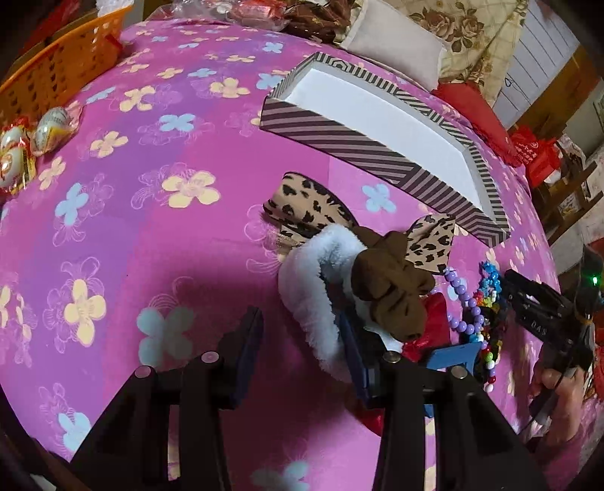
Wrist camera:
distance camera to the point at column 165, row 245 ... 5 in
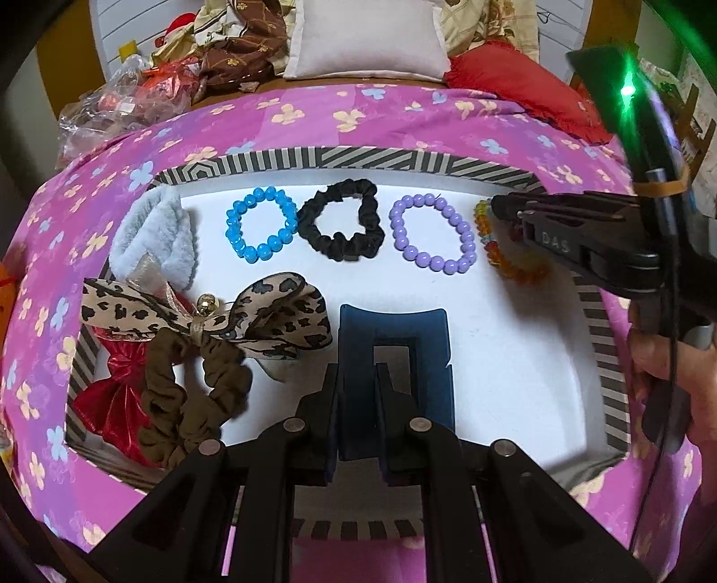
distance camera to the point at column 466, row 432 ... 5 in
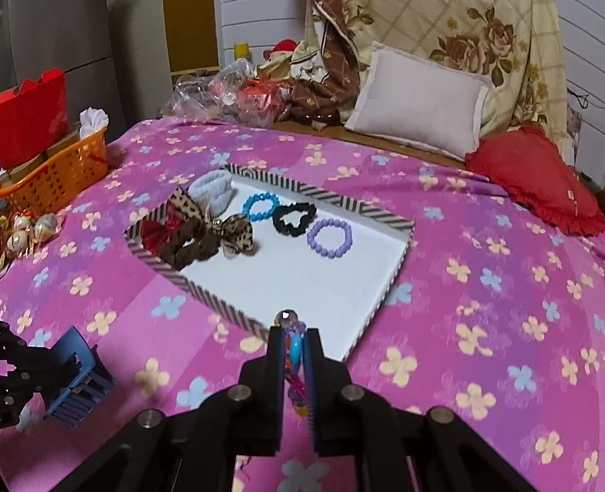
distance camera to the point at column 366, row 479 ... 2 in
